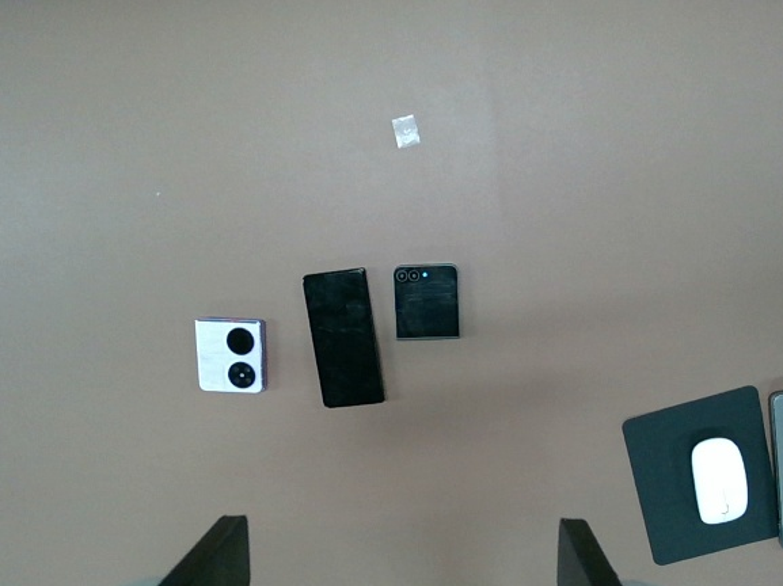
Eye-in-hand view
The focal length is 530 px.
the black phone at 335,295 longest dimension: 155mm
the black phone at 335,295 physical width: 70mm
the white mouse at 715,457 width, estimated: 58mm
